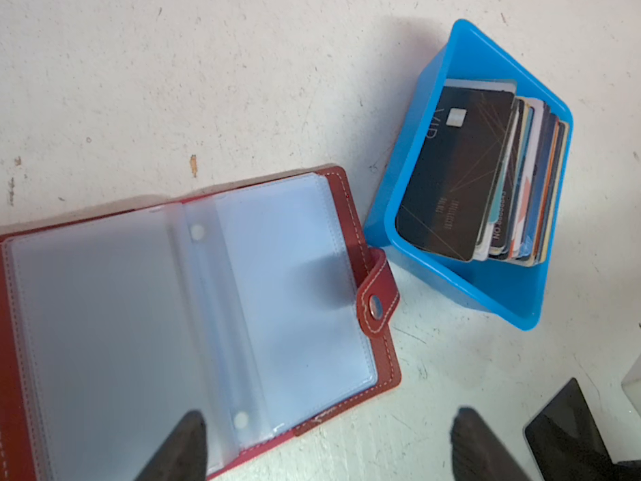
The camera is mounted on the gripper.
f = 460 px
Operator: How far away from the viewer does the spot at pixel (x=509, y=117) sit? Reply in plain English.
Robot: Seen from the camera, the spot at pixel (x=509, y=117) lies at a depth of 23.0 centimetres.
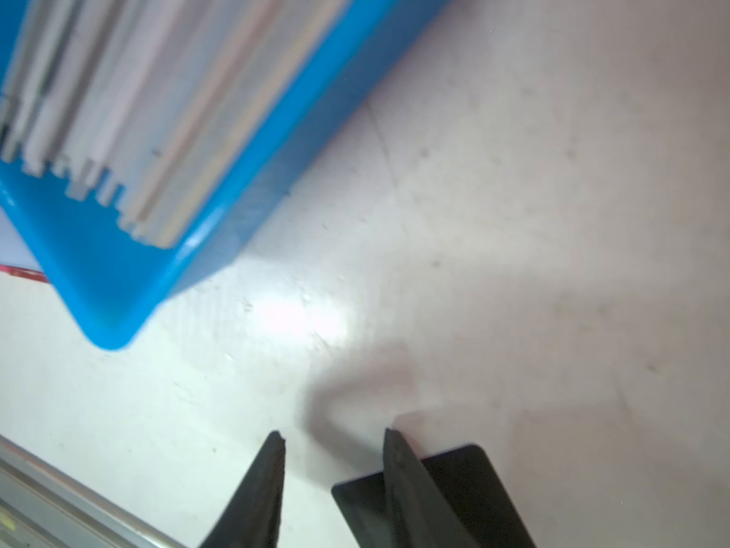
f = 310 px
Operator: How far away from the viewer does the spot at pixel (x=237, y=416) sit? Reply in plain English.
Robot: Seen from the camera, the spot at pixel (x=237, y=416) lies at a depth of 11.1 centimetres.
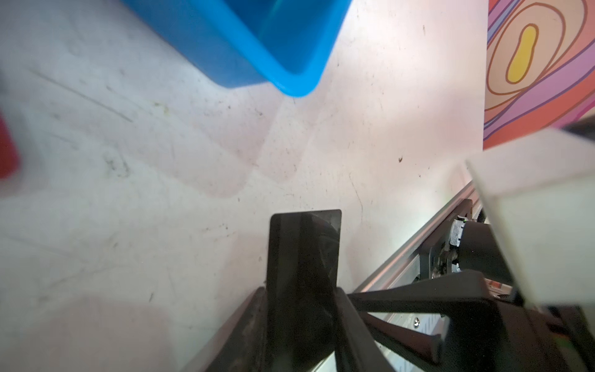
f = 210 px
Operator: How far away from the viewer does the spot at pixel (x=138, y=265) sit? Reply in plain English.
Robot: Seen from the camera, the spot at pixel (x=138, y=265) lies at a depth of 6.6 centimetres.
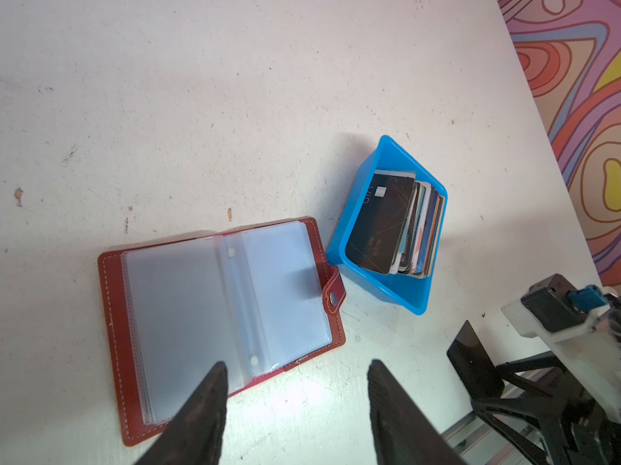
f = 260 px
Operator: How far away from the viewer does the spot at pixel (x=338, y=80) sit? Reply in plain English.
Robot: Seen from the camera, the spot at pixel (x=338, y=80) lies at a depth of 29.6 centimetres.
